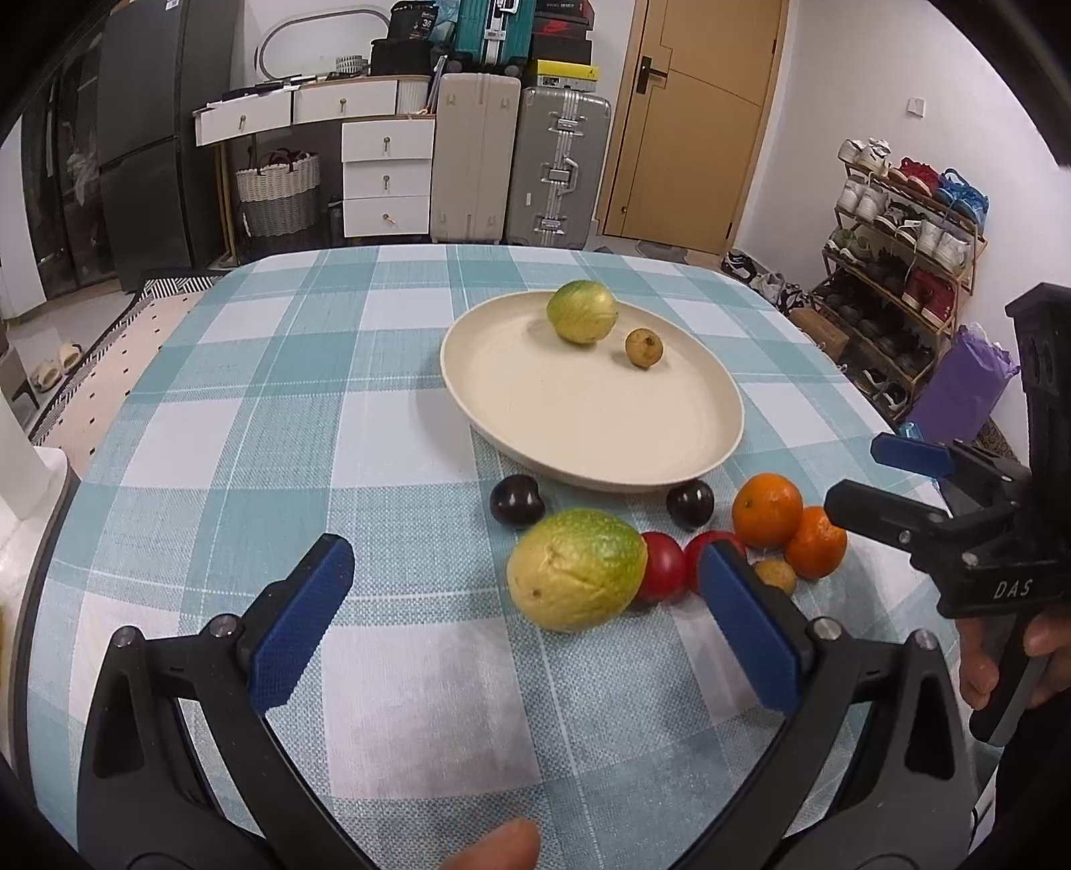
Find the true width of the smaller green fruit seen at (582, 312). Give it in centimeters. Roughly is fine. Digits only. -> 5
